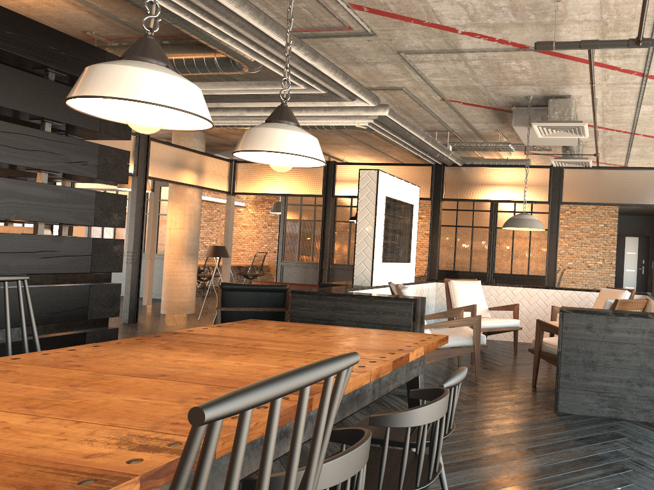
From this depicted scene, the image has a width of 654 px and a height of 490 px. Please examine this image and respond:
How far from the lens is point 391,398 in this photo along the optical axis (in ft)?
14.6

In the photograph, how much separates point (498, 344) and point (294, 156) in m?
5.47

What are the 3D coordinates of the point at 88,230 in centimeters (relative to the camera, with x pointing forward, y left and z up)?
(1365, 487, 30)

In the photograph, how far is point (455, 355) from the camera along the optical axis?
4996 mm

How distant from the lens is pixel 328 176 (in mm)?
9746

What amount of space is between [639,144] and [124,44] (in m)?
6.64

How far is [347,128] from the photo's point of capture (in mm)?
7057

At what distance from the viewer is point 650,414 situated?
3.52 metres

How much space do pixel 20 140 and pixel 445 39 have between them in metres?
3.25

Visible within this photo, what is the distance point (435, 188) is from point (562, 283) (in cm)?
537

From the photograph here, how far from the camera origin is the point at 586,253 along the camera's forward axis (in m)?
11.8

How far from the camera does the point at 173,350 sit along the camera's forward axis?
2261mm

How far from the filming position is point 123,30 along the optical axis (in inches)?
223

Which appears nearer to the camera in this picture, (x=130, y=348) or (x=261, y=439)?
(x=261, y=439)

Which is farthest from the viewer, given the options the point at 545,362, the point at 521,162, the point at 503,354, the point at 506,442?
the point at 521,162

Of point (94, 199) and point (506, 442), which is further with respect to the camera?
point (94, 199)

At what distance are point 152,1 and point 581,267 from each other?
11995mm

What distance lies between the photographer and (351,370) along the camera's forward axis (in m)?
0.91

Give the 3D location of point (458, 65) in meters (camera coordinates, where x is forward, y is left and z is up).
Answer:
(5.18, -1.26, 1.79)

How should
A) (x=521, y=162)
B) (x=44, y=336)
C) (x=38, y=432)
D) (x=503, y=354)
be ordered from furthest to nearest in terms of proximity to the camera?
(x=521, y=162) → (x=503, y=354) → (x=44, y=336) → (x=38, y=432)

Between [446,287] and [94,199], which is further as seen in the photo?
[446,287]

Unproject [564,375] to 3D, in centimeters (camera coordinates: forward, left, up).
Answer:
(385, -180, -104)

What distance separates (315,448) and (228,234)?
9.91 m
